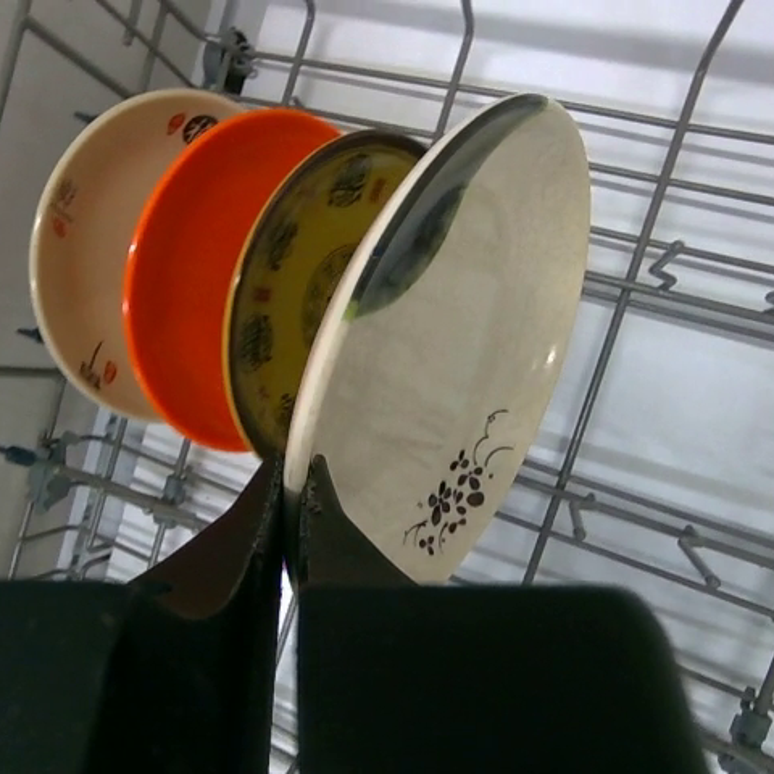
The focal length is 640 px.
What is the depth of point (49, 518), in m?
0.362
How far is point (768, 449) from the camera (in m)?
0.302
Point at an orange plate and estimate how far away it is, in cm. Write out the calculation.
Position in the image: (203, 205)
Edge pixels: (167, 419), (257, 109)
Apparent span = √((257 − 167)² + (419 − 109)²) = 323 px
True span ≈ 12.6 cm
Distance from the camera = focal length × true span / apparent span = 640 × 12.6 / 323 = 25.0 cm
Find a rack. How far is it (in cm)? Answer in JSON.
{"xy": [757, 302], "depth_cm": 30.3}
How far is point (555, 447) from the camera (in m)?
0.328
